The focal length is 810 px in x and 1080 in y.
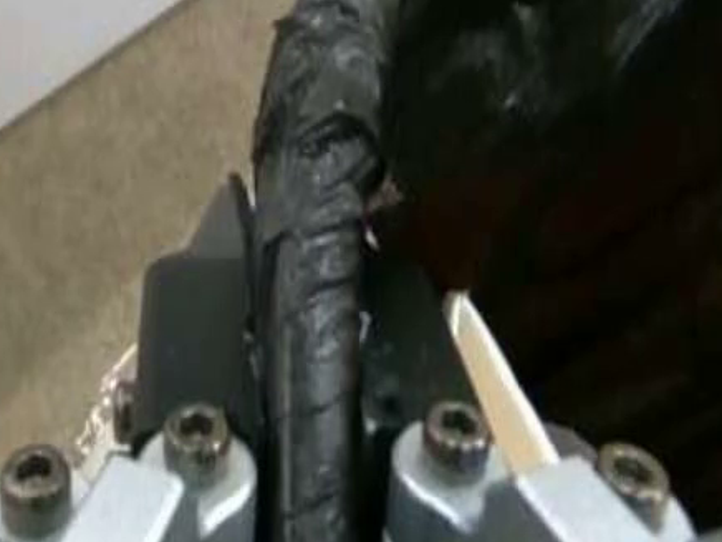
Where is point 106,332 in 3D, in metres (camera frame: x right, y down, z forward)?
(-0.182, 0.033, 0.565)

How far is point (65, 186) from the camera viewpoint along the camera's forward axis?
605mm

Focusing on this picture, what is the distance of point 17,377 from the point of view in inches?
20.62

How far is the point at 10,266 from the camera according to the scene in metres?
0.557

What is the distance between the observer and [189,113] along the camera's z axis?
2.256ft

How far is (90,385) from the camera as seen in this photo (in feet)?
1.780

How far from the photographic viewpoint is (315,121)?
115 mm

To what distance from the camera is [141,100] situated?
672 mm

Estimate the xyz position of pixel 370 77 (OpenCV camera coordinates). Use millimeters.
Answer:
(1, -21, 119)

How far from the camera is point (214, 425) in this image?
0.098 meters

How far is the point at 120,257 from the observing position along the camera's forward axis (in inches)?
23.46
